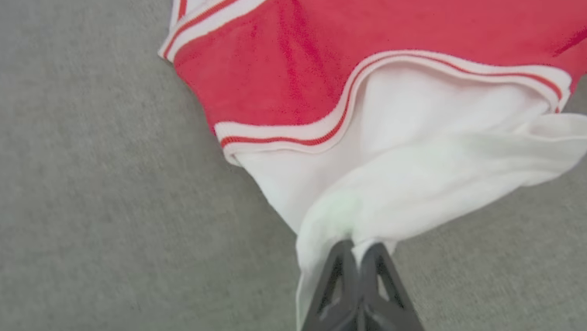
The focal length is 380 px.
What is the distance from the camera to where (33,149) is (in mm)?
212

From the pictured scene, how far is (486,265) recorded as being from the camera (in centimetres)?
16.8

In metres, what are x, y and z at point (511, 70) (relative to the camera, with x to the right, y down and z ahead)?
(0.101, -0.045, 0.166)

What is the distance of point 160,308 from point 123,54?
0.14 metres

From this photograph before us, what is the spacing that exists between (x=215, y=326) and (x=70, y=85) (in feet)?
0.49

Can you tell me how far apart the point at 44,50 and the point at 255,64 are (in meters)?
0.12

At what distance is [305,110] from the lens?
0.18m

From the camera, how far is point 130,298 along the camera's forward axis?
0.585 feet

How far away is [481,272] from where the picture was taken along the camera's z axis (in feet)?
0.55

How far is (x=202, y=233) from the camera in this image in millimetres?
186

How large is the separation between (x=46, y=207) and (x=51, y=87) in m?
0.07

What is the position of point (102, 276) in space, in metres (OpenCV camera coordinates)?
(-0.085, 0.050, 0.183)

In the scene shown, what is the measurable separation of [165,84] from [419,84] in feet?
0.44

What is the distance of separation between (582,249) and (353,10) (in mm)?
169

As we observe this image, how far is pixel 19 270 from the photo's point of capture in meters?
0.19

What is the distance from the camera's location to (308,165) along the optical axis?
17.0 centimetres

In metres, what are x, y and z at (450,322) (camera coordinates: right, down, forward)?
(0.070, 0.071, 0.159)

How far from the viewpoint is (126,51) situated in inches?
9.09
